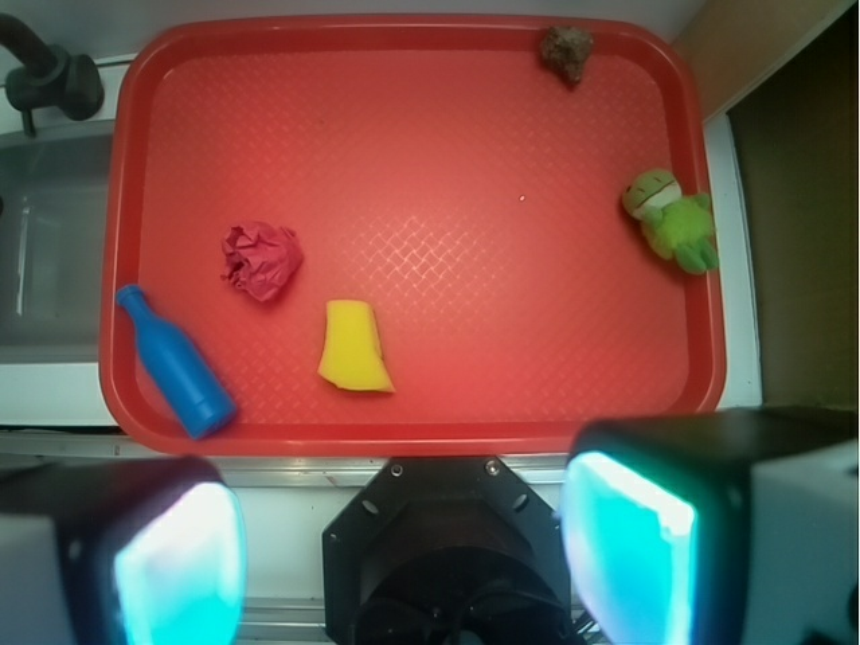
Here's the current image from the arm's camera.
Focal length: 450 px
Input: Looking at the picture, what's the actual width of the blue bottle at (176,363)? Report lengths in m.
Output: Approx. 0.031 m
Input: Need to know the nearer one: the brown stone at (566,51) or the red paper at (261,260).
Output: The red paper
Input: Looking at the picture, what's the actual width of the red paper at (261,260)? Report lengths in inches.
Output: Approx. 1.7 in
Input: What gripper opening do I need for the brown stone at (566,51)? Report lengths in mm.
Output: Approx. 35 mm
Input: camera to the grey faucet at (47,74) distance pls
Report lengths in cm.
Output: Approx. 27.8 cm
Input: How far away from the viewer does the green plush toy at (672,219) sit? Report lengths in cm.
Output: Approx. 27.6 cm
